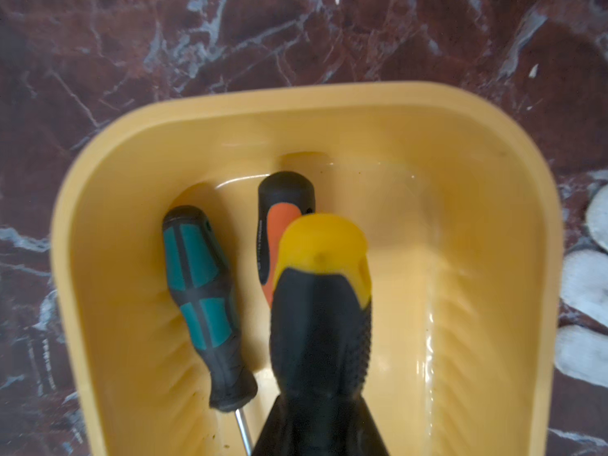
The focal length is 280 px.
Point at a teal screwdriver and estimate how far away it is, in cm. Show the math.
Position in the image: (196, 263)
Edge pixels: (182, 206), (230, 411)
Size in pixels = sqrt((230 - 182)^2 + (411 - 206)^2) = 211 px
Actual size ≈ 9.9 cm
Depth = focal length * actual size / size in pixels = 280 * 9.9 / 211 = 13.1 cm
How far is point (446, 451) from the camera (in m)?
0.160
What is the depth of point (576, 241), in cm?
15.2
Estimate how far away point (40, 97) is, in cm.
14.5
